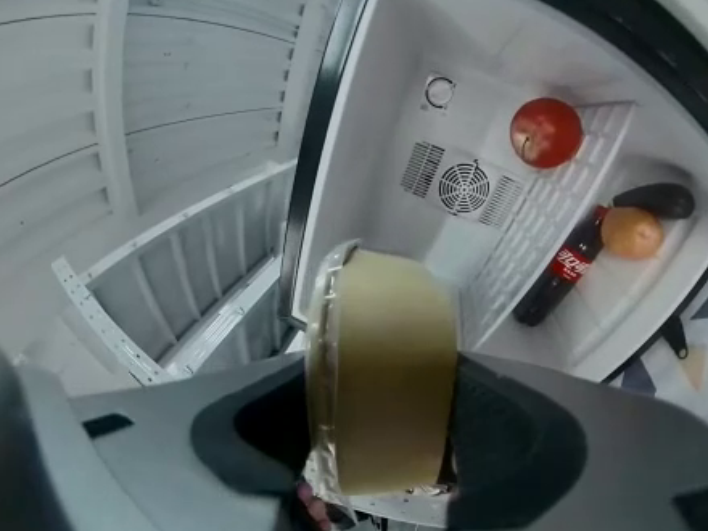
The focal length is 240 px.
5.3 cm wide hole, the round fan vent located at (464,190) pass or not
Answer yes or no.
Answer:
no
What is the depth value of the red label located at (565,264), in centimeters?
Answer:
It's about 33.6 cm away.
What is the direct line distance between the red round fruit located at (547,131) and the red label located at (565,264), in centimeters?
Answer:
The distance is about 23.1 cm.
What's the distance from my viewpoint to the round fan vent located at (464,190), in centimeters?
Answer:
Estimated at 37.2 cm.
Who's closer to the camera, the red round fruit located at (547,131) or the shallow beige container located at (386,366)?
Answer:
The shallow beige container sits closer.
